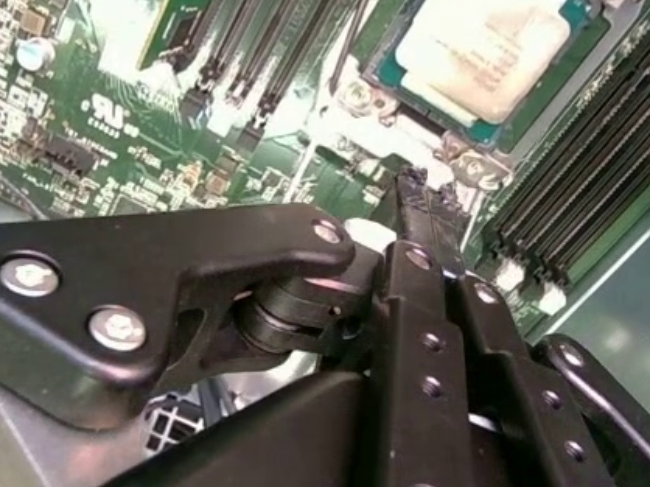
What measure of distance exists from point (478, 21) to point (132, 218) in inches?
5.33

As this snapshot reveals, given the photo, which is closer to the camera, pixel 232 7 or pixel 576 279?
pixel 232 7

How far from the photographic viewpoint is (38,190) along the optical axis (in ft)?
0.778

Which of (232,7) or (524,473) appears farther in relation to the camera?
(232,7)

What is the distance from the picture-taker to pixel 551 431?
84mm

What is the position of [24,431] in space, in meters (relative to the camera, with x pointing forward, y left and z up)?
(0.067, 0.032, -0.020)

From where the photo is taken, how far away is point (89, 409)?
6.8 cm

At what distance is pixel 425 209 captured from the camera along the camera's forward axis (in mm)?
155

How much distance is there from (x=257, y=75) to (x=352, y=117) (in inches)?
1.32

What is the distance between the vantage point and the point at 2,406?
0.069 meters

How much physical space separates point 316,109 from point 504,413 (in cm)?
14.2

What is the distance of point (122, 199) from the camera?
237mm

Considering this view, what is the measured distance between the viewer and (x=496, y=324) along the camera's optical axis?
0.116m

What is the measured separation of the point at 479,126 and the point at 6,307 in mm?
169

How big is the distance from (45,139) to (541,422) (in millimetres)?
201

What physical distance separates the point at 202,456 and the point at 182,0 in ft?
0.474

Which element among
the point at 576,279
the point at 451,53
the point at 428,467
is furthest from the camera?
the point at 576,279

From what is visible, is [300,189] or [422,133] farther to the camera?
[300,189]

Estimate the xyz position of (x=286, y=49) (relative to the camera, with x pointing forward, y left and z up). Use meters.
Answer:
(0.200, 0.012, 0.062)

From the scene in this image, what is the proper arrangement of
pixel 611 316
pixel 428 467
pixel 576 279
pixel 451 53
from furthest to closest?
pixel 576 279 → pixel 611 316 → pixel 451 53 → pixel 428 467

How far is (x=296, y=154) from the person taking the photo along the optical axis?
8.72 inches

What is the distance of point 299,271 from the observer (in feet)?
0.352

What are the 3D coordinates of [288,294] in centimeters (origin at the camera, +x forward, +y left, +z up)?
(10.9, 0.6, -0.9)
